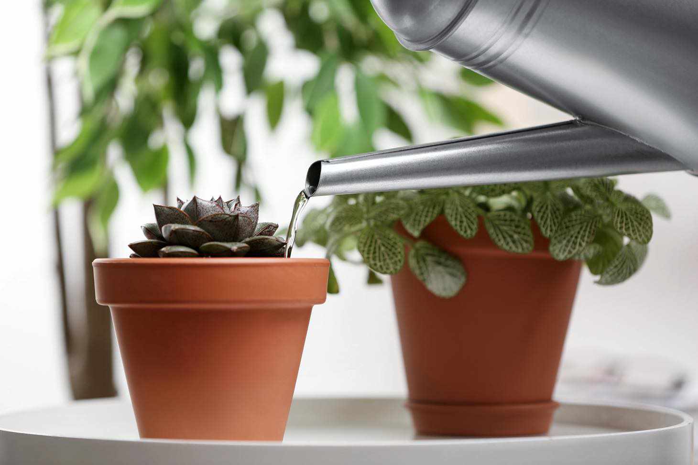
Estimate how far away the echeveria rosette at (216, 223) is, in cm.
78.2
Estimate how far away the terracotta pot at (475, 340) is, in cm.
87.2
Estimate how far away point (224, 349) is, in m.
0.766
